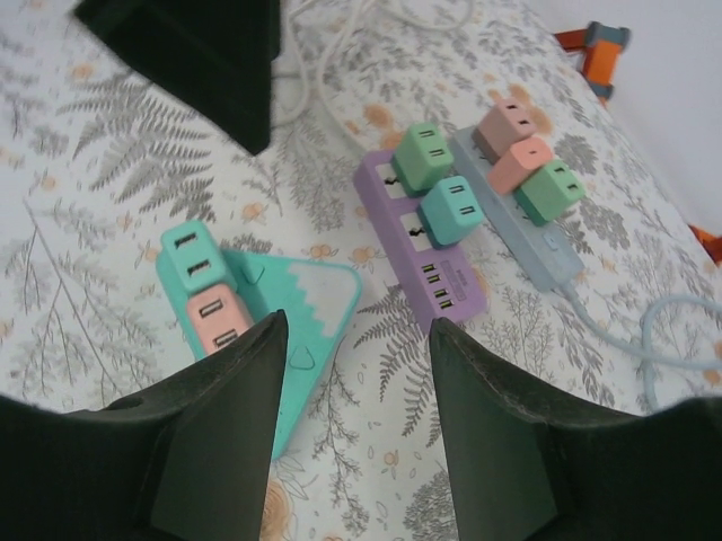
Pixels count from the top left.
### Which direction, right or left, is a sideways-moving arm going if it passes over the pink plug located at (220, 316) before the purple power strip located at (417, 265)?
Right.

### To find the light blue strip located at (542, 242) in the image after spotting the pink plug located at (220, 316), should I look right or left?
Right.

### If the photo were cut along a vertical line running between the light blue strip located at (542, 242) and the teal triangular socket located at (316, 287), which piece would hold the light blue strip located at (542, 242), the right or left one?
Right.

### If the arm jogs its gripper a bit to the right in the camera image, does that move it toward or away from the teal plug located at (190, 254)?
Away from.

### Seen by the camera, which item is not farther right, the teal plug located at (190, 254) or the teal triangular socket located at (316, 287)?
The teal plug.

